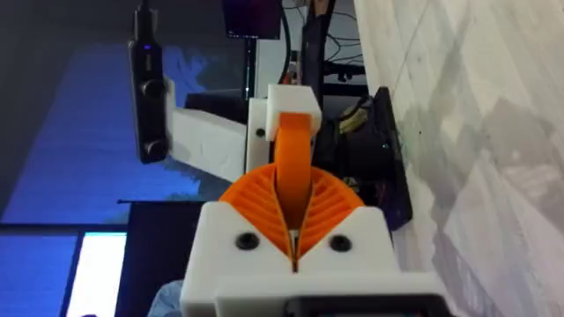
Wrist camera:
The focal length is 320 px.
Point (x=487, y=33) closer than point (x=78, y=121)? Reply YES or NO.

YES.

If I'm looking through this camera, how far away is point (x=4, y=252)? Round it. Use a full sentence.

The z-distance from the camera to point (x=4, y=252) is 205 centimetres.

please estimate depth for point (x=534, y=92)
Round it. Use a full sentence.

Relative to the camera, point (x=534, y=92) sits at a depth of 22 centimetres.

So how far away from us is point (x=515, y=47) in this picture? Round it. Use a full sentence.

In camera coordinates, point (x=515, y=47) has a depth of 24 centimetres.

